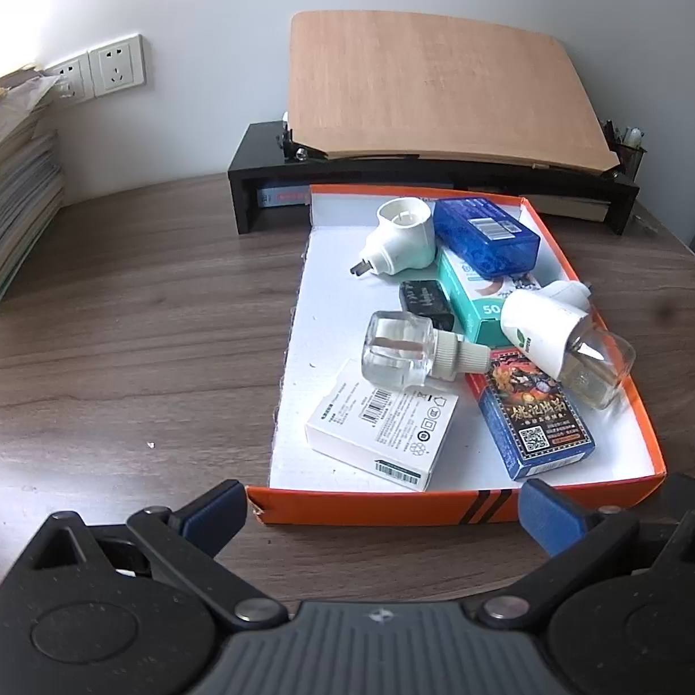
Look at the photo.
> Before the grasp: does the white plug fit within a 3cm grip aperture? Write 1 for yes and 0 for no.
0
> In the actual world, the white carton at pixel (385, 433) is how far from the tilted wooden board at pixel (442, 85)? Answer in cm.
41.9cm
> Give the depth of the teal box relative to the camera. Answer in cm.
31.4cm
